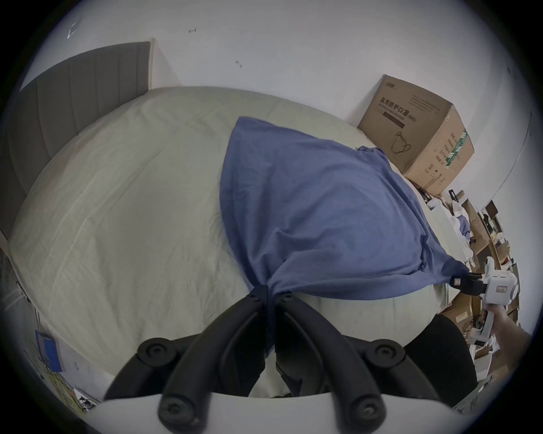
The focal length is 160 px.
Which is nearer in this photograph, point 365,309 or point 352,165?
point 365,309

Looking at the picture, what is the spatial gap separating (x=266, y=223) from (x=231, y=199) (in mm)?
61

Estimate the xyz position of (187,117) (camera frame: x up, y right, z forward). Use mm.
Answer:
(285, -240, 361)

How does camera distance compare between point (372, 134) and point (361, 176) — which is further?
point (372, 134)

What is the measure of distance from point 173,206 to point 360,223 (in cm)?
28.8

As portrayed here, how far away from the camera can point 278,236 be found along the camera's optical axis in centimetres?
19.5

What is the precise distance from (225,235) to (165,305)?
0.11 metres

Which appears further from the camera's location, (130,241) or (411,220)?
(411,220)

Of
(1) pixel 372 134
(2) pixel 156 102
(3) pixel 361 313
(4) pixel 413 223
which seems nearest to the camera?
(3) pixel 361 313

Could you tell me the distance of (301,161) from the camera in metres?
0.31

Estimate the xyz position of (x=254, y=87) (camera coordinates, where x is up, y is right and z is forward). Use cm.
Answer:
(80.7, -10.9, 78.1)

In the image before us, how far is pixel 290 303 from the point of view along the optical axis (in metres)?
0.08

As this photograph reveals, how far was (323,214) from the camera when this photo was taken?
235 millimetres

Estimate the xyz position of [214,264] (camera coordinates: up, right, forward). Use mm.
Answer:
(-51, -63, 165)

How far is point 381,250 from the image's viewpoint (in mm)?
220

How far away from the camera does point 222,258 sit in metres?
0.17

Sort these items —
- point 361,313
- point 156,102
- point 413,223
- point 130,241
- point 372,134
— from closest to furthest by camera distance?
1. point 130,241
2. point 361,313
3. point 413,223
4. point 156,102
5. point 372,134

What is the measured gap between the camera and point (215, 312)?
13.6 centimetres

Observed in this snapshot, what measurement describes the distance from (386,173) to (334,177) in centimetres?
26.7

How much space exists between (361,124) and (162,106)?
1234 millimetres

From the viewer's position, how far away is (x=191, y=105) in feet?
1.44

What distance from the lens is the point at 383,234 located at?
0.24m

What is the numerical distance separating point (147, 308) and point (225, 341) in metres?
0.13
